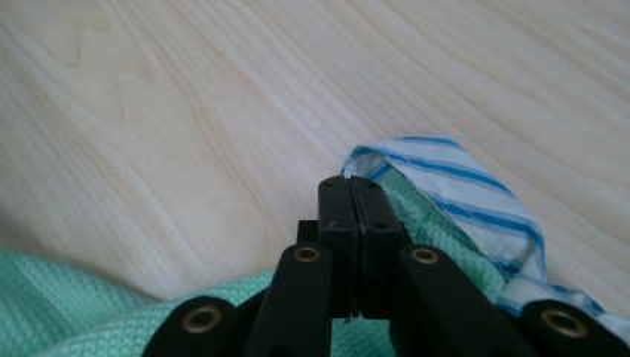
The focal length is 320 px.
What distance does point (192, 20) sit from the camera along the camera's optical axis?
156 mm

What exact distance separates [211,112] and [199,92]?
1.2cm

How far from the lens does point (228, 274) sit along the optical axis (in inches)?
4.54

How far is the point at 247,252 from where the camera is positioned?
0.118 m

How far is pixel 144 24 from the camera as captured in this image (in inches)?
6.13

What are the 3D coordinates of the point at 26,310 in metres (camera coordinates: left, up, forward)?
(0.077, -0.035, 0.086)

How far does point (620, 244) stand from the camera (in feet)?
0.381

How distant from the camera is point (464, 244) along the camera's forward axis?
9.3 centimetres

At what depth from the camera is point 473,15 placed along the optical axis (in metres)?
0.153

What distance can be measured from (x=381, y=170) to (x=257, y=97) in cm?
6.7

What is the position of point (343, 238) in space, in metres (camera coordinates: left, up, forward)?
(-0.007, -0.014, 0.074)

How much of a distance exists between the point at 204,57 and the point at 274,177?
0.226ft

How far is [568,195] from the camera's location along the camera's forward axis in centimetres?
12.3

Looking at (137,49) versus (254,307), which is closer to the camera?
(254,307)

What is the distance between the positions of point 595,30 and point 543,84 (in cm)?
4.2

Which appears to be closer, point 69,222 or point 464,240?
point 464,240

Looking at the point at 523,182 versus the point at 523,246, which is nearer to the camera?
the point at 523,246
